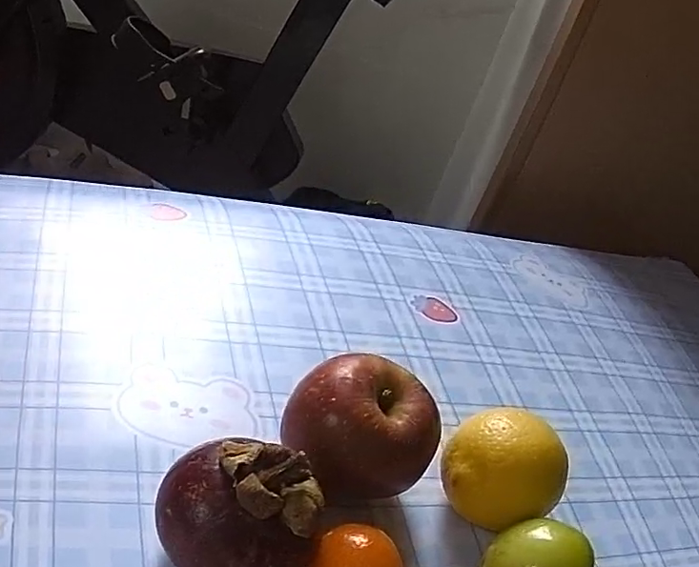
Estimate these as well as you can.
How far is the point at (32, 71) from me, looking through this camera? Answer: 1029 mm
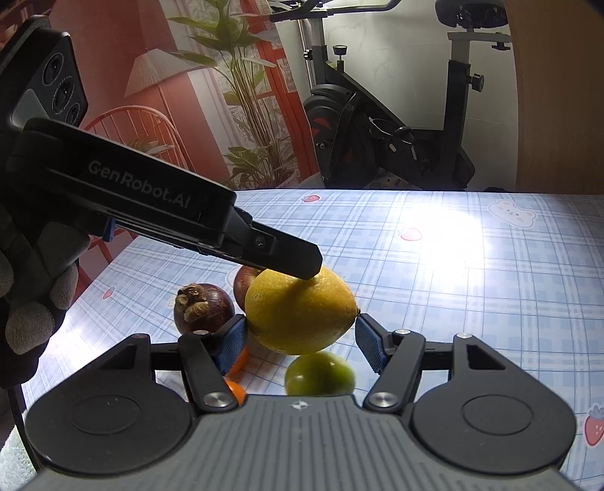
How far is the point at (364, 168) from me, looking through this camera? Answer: 1144 mm
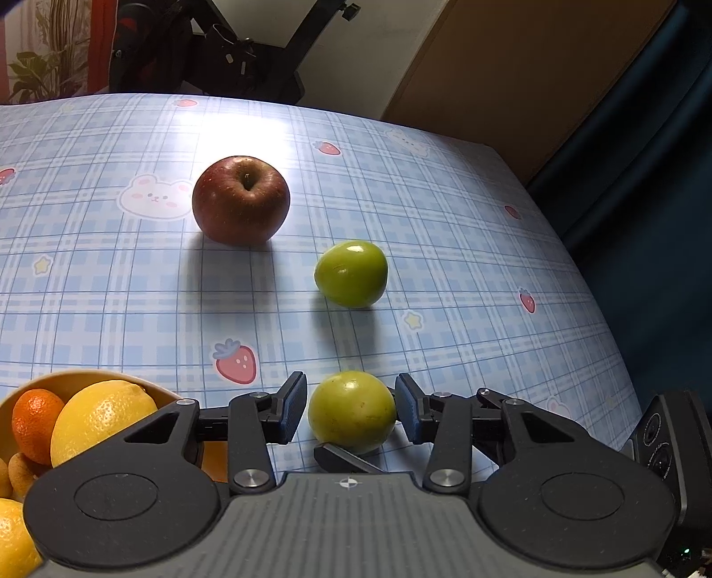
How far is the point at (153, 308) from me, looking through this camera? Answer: 183 mm
